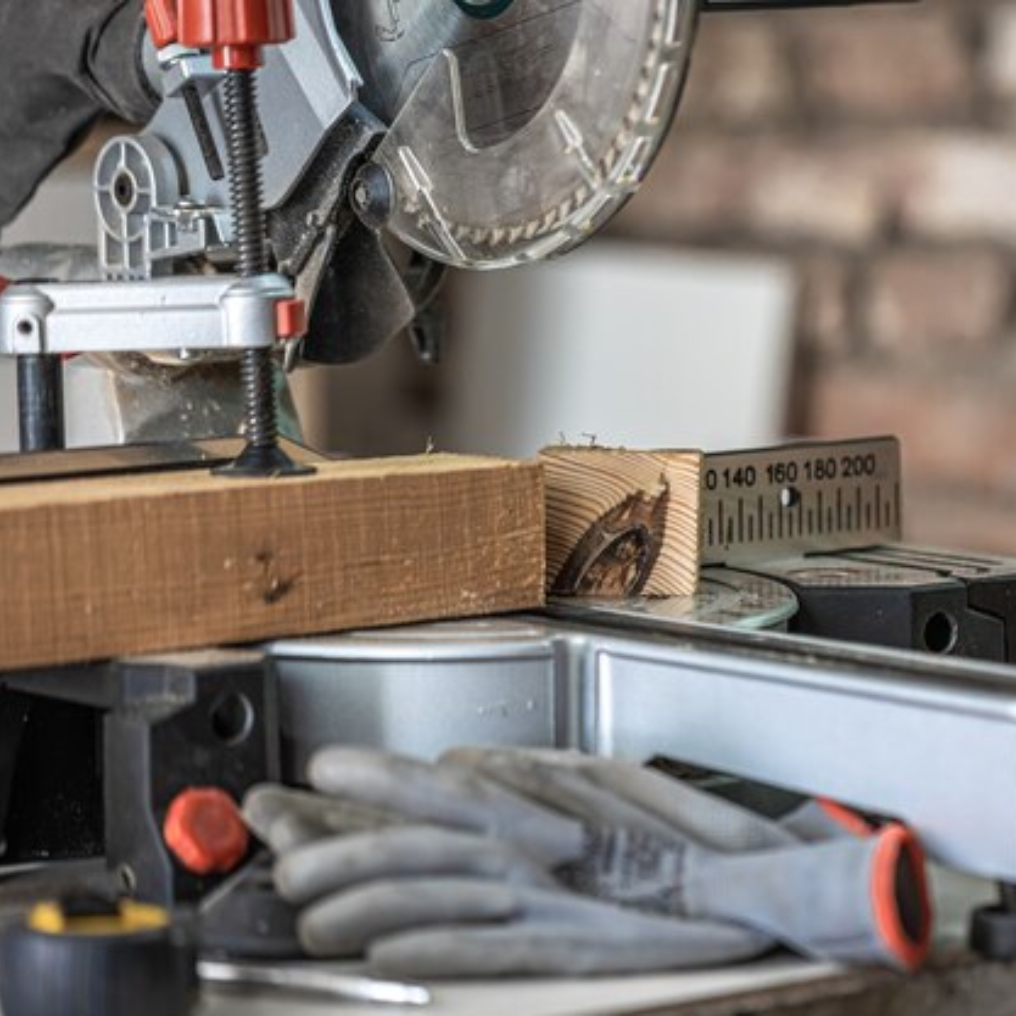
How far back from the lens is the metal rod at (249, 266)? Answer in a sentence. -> The metal rod at (249, 266) is at a depth of 196 centimeters.
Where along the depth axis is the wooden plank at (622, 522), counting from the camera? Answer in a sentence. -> The camera depth at the wooden plank at (622, 522) is 202 centimeters.
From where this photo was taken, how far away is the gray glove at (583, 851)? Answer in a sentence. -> Measured from the camera, the gray glove at (583, 851) is 178 centimeters away.
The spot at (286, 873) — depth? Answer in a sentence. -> From where the picture was taken, the spot at (286, 873) is about 174 centimeters away.
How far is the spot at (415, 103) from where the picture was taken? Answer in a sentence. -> The spot at (415, 103) sits 201 centimeters from the camera.
